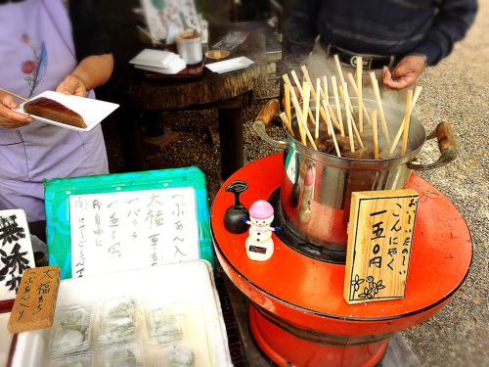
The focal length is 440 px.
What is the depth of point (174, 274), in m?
0.94
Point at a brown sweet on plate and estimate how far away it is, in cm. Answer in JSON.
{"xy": [54, 112], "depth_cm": 92.1}
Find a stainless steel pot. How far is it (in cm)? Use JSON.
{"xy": [345, 176], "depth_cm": 74.6}
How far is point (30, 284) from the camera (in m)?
0.78
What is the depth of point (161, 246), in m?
1.07
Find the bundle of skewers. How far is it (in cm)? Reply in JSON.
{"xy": [340, 123], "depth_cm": 82.6}
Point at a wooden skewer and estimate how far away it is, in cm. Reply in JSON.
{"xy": [360, 92], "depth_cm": 78.3}
